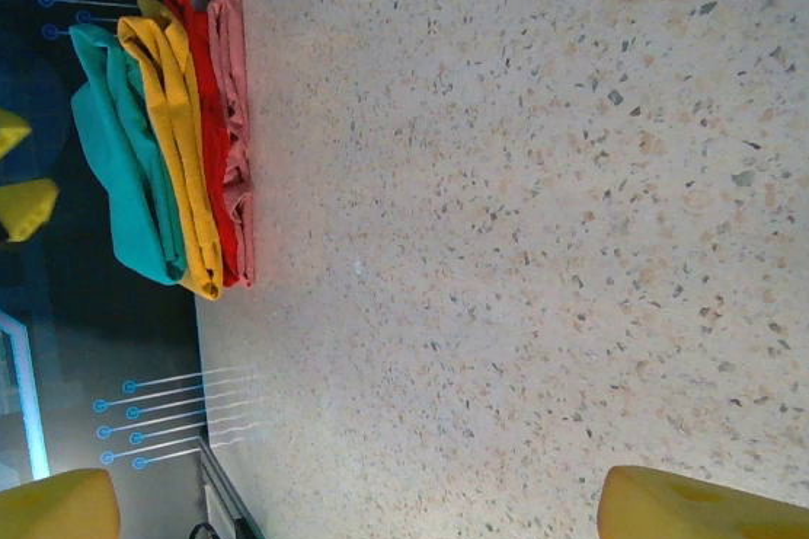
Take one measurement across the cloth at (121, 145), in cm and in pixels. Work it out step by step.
Physical size ≈ 19.4 cm
Endpoints: (87, 25), (160, 282)
Apparent size = √((160 − 87)² + (282 − 25)²) = 267 px
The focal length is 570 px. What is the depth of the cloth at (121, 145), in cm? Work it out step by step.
Depth = focal length × physical size / apparent size = 570 × 19.4 / 267 = 41.4 cm
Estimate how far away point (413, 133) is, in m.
0.237
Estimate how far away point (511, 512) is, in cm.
20.8
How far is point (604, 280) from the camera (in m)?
0.160
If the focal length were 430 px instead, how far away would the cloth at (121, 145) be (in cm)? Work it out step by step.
Depth = focal length × physical size / apparent size = 430 × 19.4 / 267 = 31.2 cm
